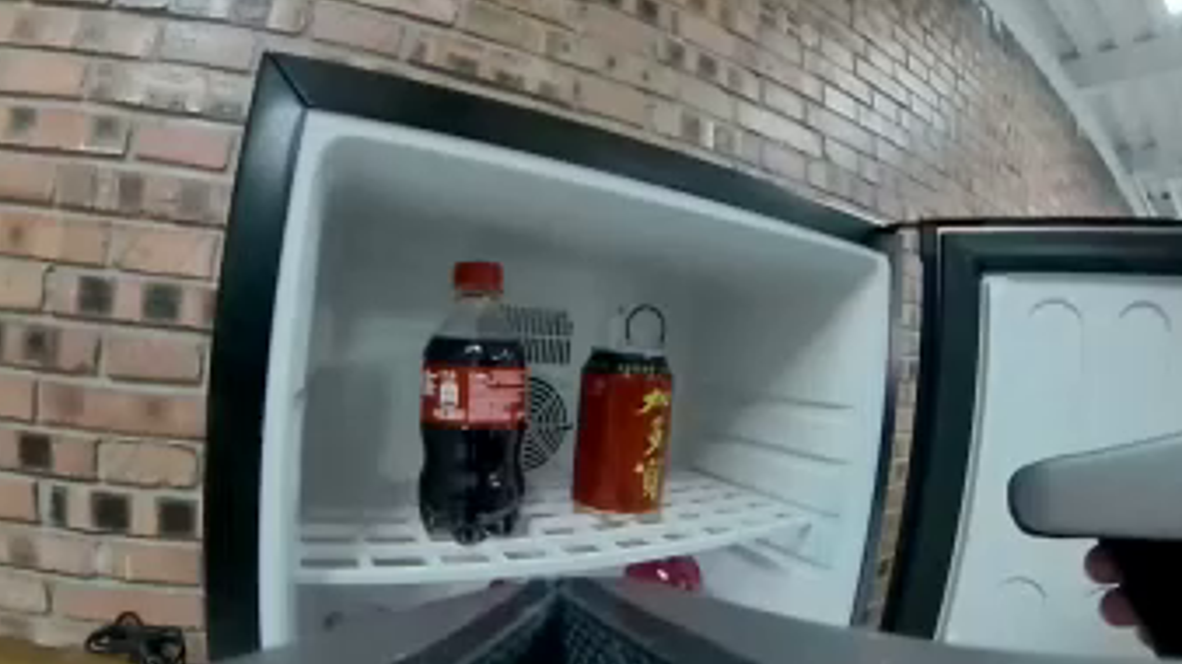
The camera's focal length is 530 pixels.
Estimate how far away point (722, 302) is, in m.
0.472
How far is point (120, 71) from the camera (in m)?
0.475
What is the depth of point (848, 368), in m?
0.349
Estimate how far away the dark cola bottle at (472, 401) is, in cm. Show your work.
True size ~ 5.8 cm
Endpoints: (420, 400), (525, 403)
Size in pixels = sqrt((525 - 420)**2 + (403 - 400)**2) = 105 px
Distance = focal length * true size / size in pixels = 530 * 5.8 / 105 = 29.3 cm
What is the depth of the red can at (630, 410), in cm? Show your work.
True size ~ 6.3 cm
Endpoints: (577, 407), (671, 414)
Size in pixels = sqrt((671 - 577)**2 + (414 - 407)**2) = 94 px
Distance = focal length * true size / size in pixels = 530 * 6.3 / 94 = 35.5 cm
